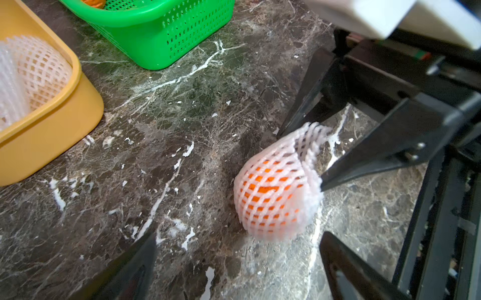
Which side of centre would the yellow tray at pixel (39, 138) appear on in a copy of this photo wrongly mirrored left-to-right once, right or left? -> right
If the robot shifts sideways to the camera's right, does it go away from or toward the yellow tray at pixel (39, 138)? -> away from
